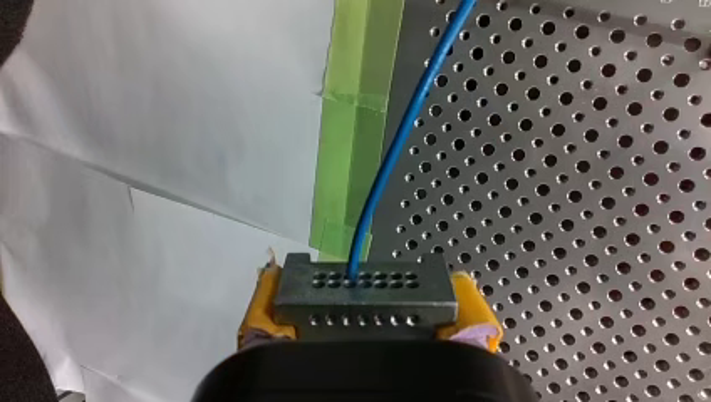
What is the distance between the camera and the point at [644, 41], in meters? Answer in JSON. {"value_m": 0.299}
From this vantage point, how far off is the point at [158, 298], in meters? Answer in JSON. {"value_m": 0.500}
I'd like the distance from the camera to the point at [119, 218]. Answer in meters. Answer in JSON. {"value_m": 0.489}
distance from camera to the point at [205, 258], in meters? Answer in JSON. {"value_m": 0.460}
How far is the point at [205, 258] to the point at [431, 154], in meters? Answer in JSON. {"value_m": 0.232}
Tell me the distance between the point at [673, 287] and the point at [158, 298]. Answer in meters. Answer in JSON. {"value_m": 0.437}
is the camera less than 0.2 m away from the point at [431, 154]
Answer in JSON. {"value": false}
